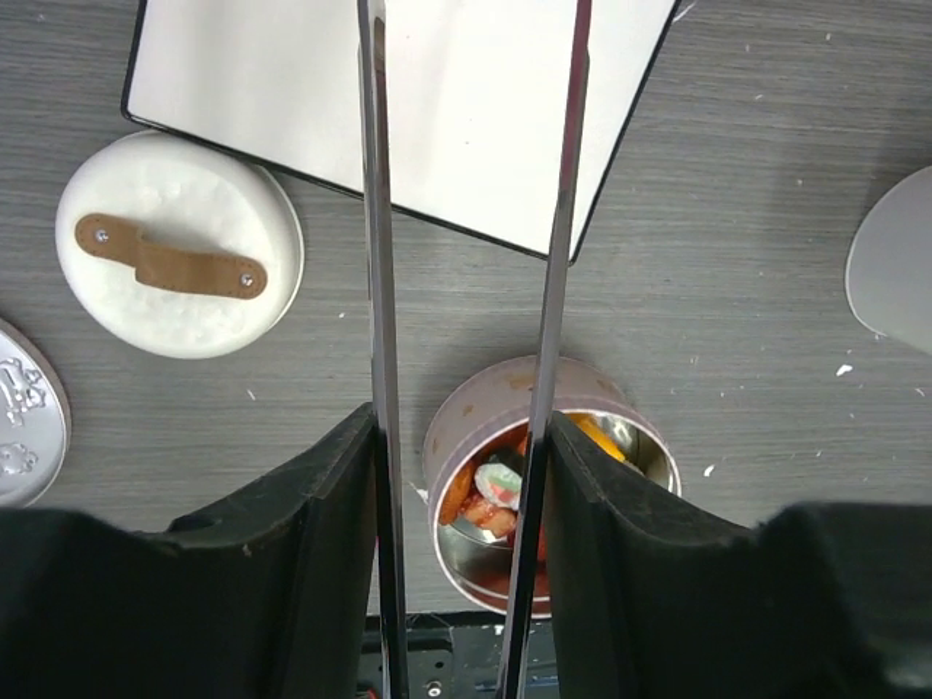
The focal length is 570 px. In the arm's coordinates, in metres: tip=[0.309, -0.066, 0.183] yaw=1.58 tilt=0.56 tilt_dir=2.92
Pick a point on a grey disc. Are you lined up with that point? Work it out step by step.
Grey disc: at (34, 404)
Going straight down, the gripper lands at: (416, 280)
Offset right in the picture ≈ -0.204 m
Offset up in the picture ≈ -0.061 m
Picture right, in the arm's axes = (cos(yaw), sin(yaw)) = (cos(1.58), sin(1.58)) = (-0.009, 1.000)
Picture up, in the arm's axes = (-sin(yaw), cos(yaw)) = (-1.000, -0.009)
Move = offset right · picture right + offset up · picture up = -0.204 · (-0.009, 1.000) + (-0.061) · (-1.000, -0.009) = (0.063, -0.203) m
Target = tip + move = (0.309, -0.066) + (0.063, -0.203) = (0.372, -0.269) m
Length of the move = √(0.063² + (-0.203)²) = 0.213 m
Lined up (within 0.02 m)? 0.213 ≥ 0.02, so no
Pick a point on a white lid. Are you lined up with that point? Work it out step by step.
White lid: at (198, 200)
Going straight down, the gripper lands at: (416, 280)
Offset right in the picture ≈ -0.099 m
Offset up in the picture ≈ 0.045 m
Picture right, in the arm's axes = (cos(yaw), sin(yaw)) = (cos(1.58), sin(1.58)) = (-0.009, 1.000)
Picture up, in the arm's axes = (-sin(yaw), cos(yaw)) = (-1.000, -0.009)
Move = offset right · picture right + offset up · picture up = -0.099 · (-0.009, 1.000) + 0.045 · (-1.000, -0.009) = (-0.044, -0.099) m
Target = tip + move = (0.309, -0.066) + (-0.044, -0.099) = (0.265, -0.165) m
Length of the move = √((-0.044)² + (-0.099)²) = 0.108 m
Lined up (within 0.02 m)? 0.108 ≥ 0.02, so no
